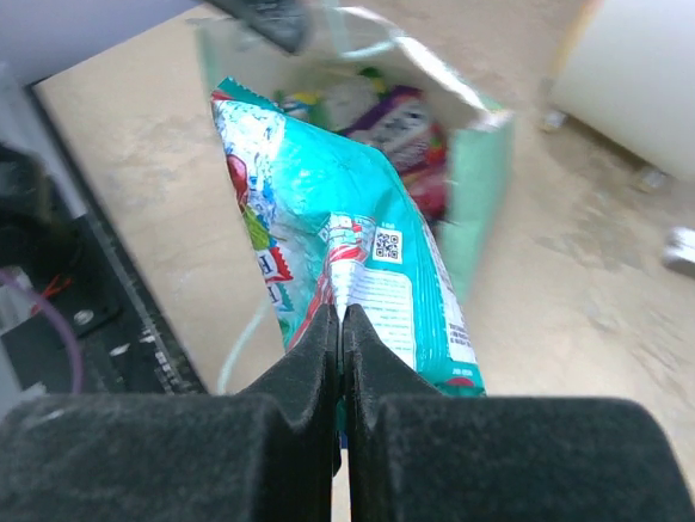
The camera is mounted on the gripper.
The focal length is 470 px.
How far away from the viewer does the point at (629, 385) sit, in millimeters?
442mm.
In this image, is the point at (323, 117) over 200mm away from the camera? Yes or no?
Yes.
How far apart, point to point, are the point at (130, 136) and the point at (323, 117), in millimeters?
266mm.
